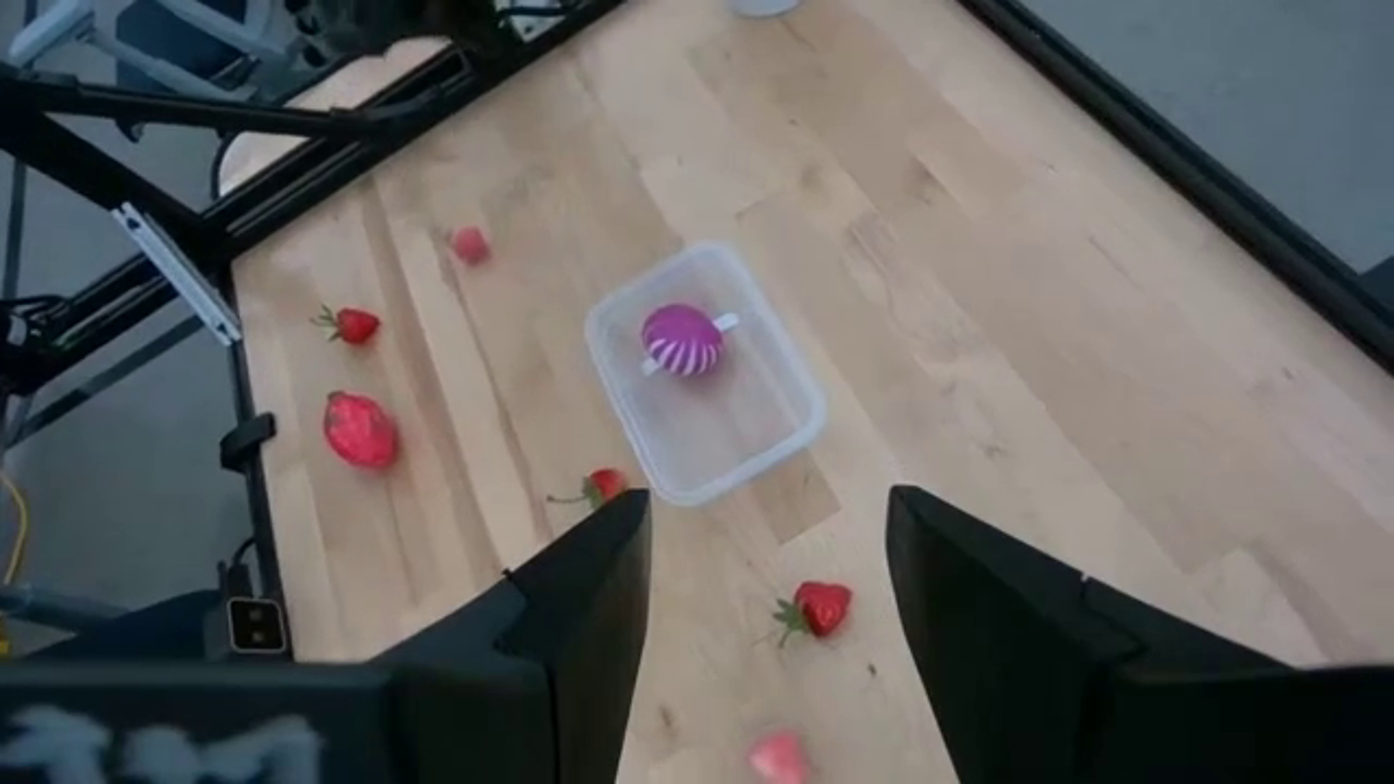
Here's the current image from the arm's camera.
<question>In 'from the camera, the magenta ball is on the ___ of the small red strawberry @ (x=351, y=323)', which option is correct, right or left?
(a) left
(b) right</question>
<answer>(b) right</answer>
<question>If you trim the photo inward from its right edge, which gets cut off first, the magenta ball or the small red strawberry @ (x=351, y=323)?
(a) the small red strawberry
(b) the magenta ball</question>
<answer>(b) the magenta ball</answer>
